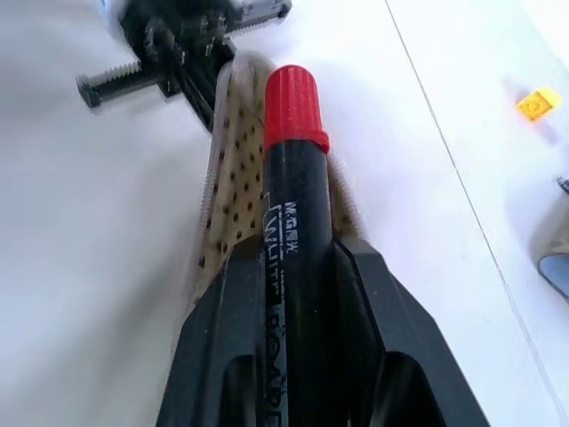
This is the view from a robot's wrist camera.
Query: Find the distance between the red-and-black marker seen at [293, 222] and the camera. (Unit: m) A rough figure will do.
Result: 0.09m
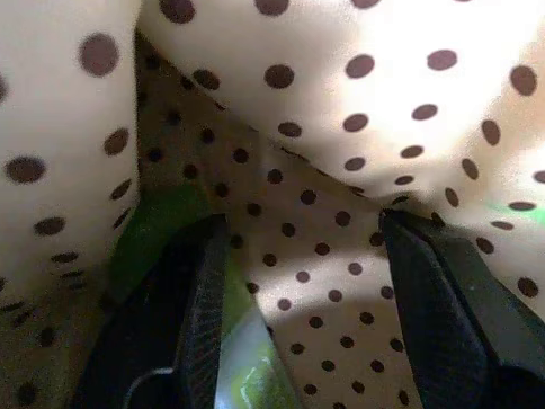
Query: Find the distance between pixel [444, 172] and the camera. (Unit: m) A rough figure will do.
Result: 0.09m
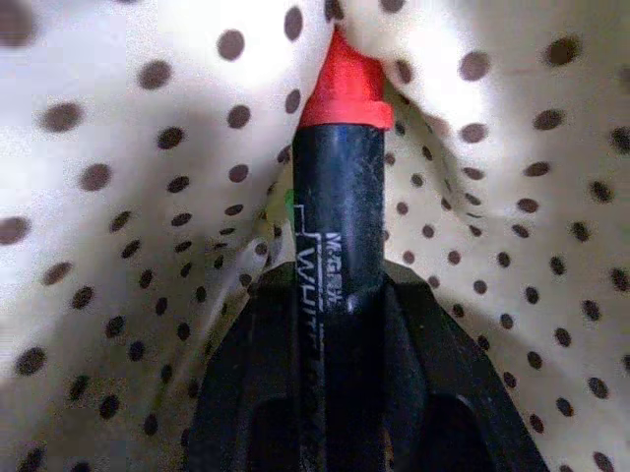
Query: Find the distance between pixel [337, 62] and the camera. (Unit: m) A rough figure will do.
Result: 0.07m
